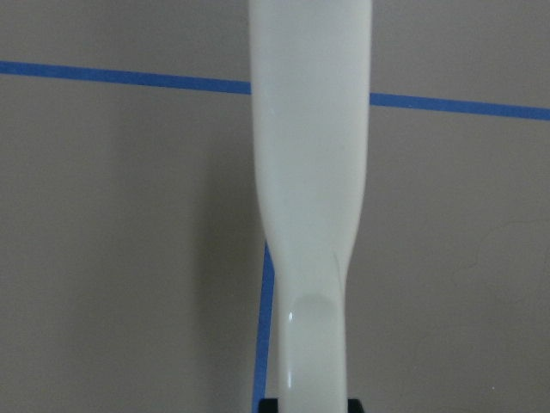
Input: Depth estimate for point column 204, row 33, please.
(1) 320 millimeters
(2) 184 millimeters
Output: 1
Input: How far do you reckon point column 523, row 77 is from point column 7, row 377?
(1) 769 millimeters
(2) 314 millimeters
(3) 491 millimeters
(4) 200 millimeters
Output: 3
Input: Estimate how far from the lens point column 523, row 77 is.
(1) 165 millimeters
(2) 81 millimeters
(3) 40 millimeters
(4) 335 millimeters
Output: 4
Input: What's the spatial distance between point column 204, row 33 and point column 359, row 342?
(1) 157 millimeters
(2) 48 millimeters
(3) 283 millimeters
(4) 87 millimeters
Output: 3
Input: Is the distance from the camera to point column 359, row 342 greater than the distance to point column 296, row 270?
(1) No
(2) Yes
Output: 2
